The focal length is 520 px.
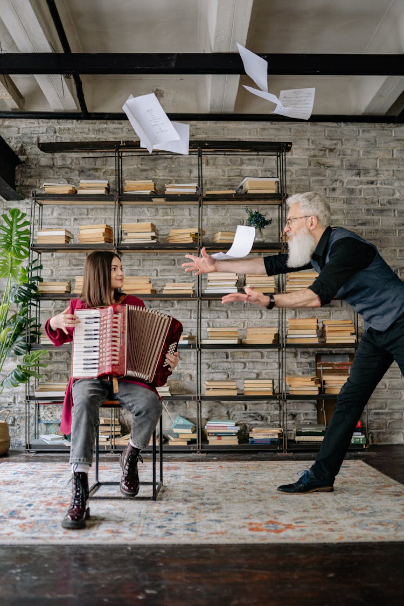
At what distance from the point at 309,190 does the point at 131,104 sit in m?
2.22

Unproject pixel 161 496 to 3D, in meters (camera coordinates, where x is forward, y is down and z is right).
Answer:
(2.68, 1.01, -0.21)

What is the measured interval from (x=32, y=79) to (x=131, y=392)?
3323 millimetres

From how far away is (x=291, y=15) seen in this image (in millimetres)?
3875

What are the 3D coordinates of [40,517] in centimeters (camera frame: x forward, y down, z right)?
(234, 97, -73)

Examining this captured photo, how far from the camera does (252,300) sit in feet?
7.29

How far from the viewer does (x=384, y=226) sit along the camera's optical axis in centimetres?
466

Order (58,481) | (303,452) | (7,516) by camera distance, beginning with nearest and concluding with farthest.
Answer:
(7,516), (58,481), (303,452)

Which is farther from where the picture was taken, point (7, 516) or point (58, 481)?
point (58, 481)

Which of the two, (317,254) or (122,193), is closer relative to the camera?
(317,254)

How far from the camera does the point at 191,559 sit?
6.18ft

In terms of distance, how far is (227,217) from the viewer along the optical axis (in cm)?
464

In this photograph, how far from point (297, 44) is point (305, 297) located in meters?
2.85

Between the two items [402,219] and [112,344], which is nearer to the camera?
[112,344]

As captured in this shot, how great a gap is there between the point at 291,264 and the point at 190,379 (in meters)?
1.95

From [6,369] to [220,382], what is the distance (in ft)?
6.19

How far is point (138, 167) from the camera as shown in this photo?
184 inches

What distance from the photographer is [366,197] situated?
185 inches

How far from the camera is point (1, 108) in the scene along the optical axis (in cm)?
469

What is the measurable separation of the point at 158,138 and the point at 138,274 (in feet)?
5.67

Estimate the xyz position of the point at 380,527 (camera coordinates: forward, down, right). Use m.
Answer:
(2.21, 0.96, 0.77)

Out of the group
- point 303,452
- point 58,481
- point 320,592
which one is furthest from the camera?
point 303,452

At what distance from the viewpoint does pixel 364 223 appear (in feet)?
15.3
